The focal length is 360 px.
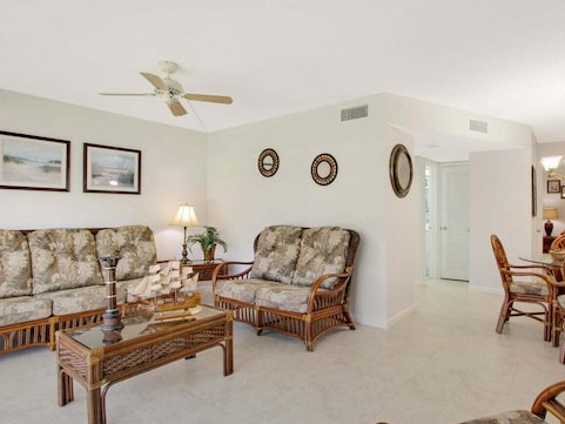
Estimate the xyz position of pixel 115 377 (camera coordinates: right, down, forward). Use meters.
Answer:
(-0.95, 0.95, 2.15)

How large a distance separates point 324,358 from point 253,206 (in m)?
2.55

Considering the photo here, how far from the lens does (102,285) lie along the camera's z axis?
3.87 meters

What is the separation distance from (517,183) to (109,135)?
5.60m

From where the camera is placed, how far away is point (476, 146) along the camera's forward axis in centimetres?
475

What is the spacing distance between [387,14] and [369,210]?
6.72 ft

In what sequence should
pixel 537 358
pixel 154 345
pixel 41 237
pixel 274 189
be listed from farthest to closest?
pixel 274 189 > pixel 41 237 > pixel 537 358 > pixel 154 345

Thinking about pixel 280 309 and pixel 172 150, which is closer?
pixel 280 309

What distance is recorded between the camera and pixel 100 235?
422 cm

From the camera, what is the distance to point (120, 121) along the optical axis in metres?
4.73

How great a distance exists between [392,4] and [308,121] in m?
2.25

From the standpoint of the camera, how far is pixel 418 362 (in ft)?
9.32

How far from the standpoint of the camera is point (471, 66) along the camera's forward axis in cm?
297

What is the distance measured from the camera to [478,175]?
525 cm

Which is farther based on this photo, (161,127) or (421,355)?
(161,127)

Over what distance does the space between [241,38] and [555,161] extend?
386 cm

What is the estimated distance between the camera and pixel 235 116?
4779 millimetres

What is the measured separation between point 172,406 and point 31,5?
2.66 meters

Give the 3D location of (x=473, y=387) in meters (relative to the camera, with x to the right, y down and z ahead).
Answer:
(1.34, 1.22, 2.41)

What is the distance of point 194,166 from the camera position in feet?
18.2

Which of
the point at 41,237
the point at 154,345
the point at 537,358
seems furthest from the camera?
the point at 41,237

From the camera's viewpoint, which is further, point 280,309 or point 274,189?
point 274,189

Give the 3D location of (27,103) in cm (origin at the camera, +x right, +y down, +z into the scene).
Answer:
(-271, -116, 402)
